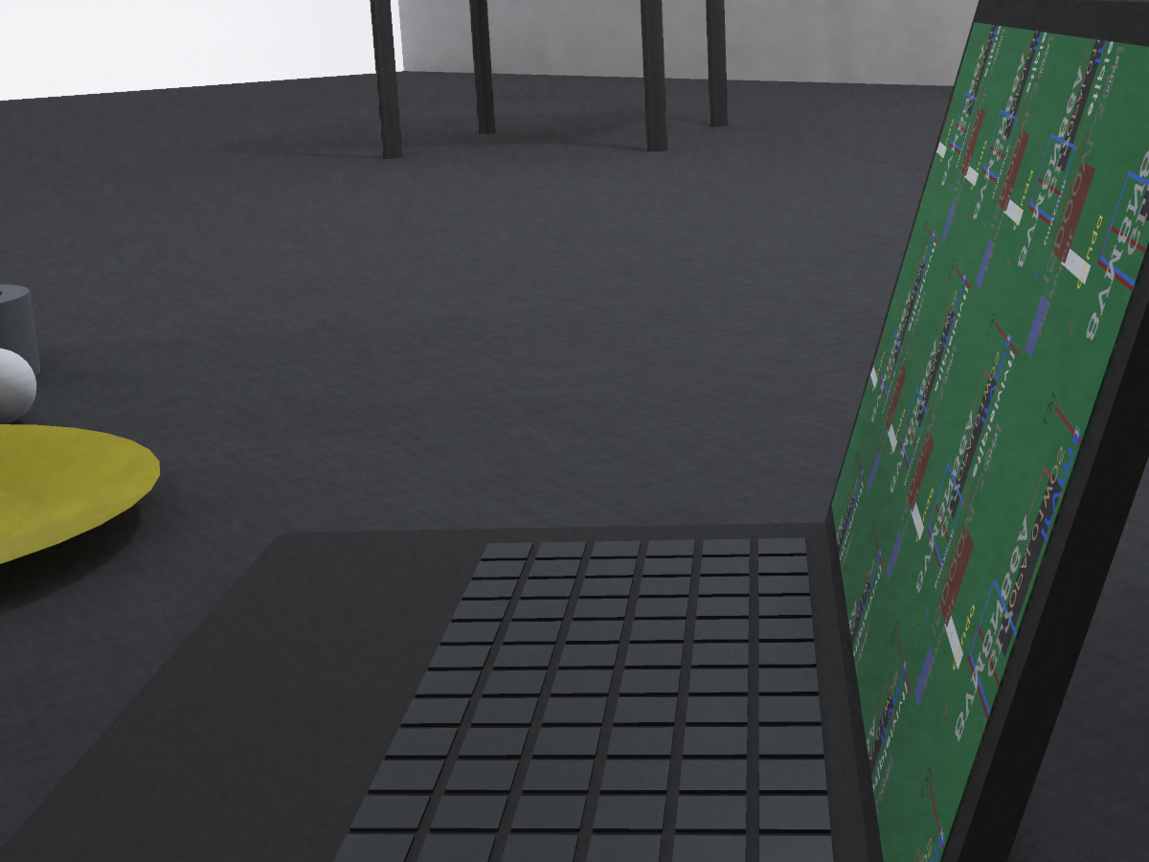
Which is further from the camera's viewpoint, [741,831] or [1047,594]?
[741,831]

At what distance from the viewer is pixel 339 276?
1280 mm

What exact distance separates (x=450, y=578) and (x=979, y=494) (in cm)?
24.8

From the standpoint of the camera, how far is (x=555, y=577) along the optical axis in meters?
0.545

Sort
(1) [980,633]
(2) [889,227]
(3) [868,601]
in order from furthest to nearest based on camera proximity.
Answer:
(2) [889,227], (3) [868,601], (1) [980,633]

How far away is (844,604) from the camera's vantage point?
490 mm

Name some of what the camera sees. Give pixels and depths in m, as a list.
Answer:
- laptop (722, 634): 0.487 m

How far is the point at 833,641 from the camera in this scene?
1.575 feet

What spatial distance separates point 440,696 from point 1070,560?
0.749ft

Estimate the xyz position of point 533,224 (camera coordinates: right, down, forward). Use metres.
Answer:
(-0.038, -0.190, 1.517)

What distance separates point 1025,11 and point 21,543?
402mm

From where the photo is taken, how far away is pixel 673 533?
584mm

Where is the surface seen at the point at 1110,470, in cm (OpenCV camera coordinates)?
(8.6, 0.6, 26.3)

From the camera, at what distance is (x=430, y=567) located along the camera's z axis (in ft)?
1.848

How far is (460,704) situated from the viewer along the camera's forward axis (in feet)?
1.472

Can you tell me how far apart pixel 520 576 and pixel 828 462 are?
0.670 feet

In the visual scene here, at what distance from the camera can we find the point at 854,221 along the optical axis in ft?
4.657

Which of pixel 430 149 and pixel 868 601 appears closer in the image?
pixel 868 601
